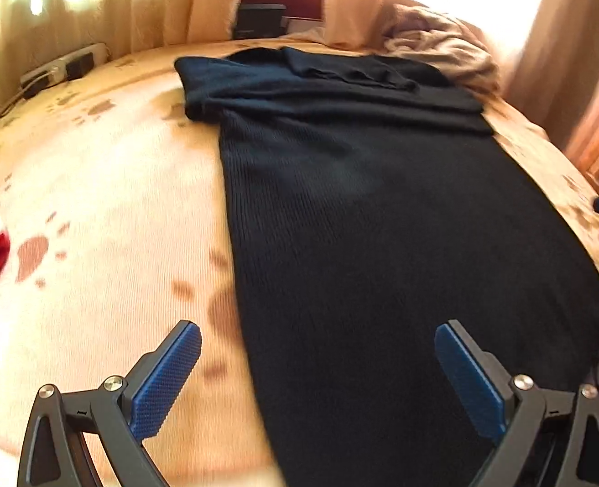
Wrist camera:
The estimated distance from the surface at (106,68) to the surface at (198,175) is 17.6 inches.
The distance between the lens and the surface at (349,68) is 12.3 inches.
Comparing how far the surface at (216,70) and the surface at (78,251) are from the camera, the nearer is the surface at (78,251).
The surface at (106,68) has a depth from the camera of 14.2 inches.
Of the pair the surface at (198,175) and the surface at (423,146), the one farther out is the surface at (423,146).
